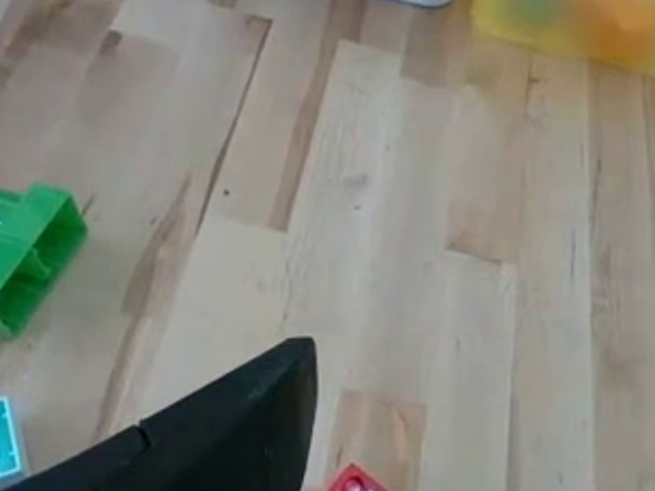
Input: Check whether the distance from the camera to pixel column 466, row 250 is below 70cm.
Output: Yes.
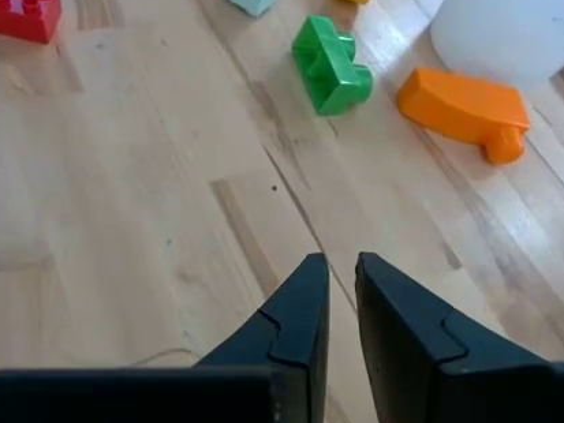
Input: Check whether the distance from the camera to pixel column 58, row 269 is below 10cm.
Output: No.
